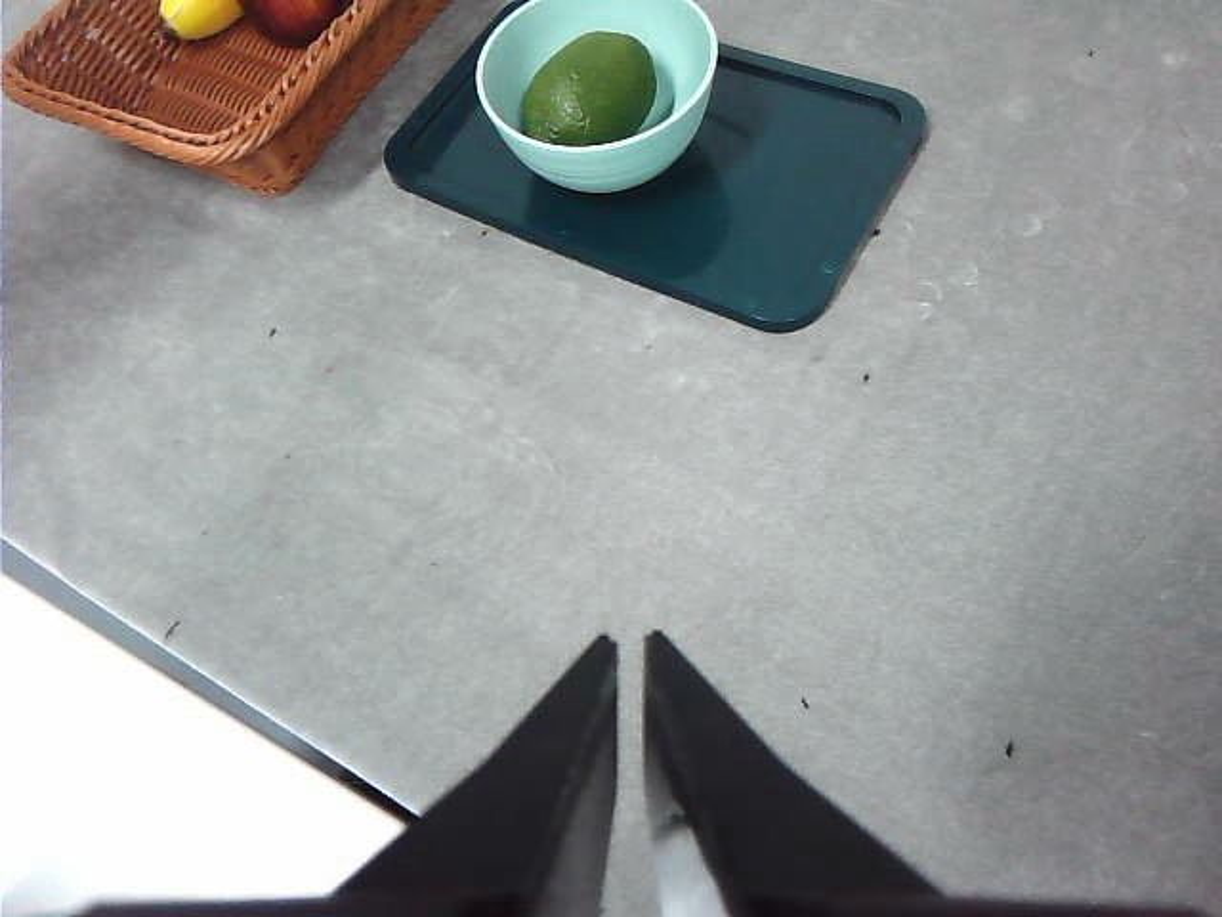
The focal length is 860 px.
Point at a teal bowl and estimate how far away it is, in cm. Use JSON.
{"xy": [676, 119], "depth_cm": 40.3}
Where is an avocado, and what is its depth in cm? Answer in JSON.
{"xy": [590, 86], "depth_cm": 42.3}
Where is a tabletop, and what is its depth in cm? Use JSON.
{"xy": [571, 478], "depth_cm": 39.1}
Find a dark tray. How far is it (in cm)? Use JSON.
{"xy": [802, 193], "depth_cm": 44.4}
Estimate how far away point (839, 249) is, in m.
0.422
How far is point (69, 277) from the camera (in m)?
0.486
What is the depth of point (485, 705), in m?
0.349
